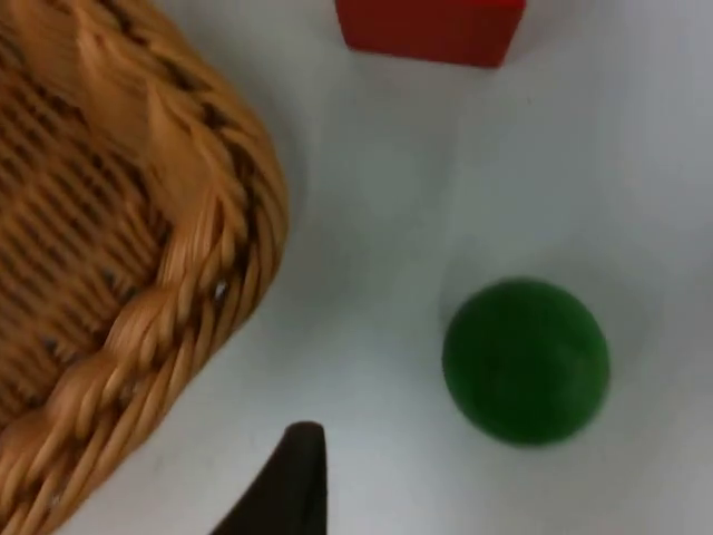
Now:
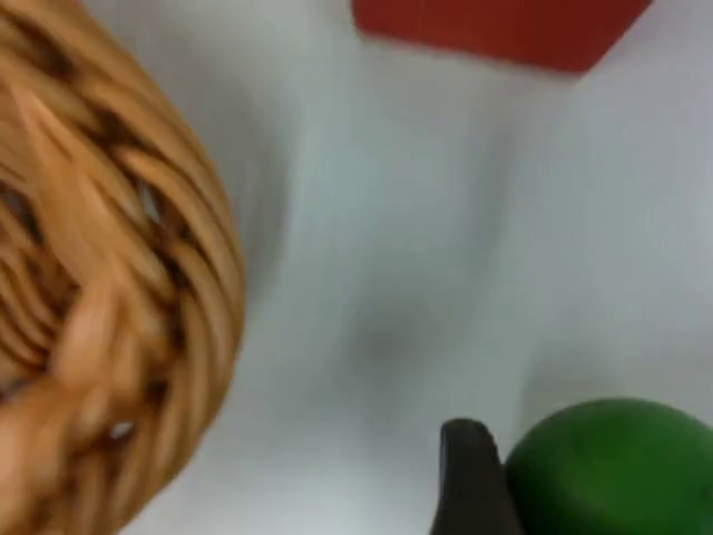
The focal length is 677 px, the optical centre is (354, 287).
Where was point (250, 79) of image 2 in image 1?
[275, 82]
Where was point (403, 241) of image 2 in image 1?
[382, 187]
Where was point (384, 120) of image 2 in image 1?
[367, 106]
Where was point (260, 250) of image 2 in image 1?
[286, 197]
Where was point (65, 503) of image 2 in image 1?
[191, 325]
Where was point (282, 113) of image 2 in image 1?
[298, 104]
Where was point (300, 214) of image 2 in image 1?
[312, 172]
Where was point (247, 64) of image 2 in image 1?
[273, 72]
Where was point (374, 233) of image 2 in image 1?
[363, 182]
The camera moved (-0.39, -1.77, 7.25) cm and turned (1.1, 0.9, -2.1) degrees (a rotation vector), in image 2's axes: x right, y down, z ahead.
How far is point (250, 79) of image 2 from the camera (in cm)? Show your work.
Match in image 1: (275, 82)
Lens distortion: small
With the camera's turn undone = (275, 82) rotated by (-1.1, -0.9, 2.1) degrees = (272, 93)
Disparity in x = 272 - 250 = 22 px
Pixels from centre = 272 - 354 = -82 px
Depth = (focal length · move right - pixels from centre · move ahead) / disparity = (677 · (-0.39) - (-82) · 7.25) / 22 = (-264.03 - (-594.5)) / 22 = 330.47 / 22 = 15.0 cm
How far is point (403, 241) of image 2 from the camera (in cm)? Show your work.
Match in image 1: (382, 187)
Lens distortion: small
With the camera's turn undone = (382, 187) rotated by (-1.1, -0.9, 2.1) degrees = (375, 201)
Disparity in y = 201 - 241 = -40 px
Pixels from centre = 201 - 287 = -86 px
Depth = (focal length · move down - pixels from centre · move ahead) / disparity = (677 · (-1.77) - (-86) · 7.25) / (-40) = (-1198.29 - (-623.5)) / (-40) = -574.79 / (-40) = 14.4 cm
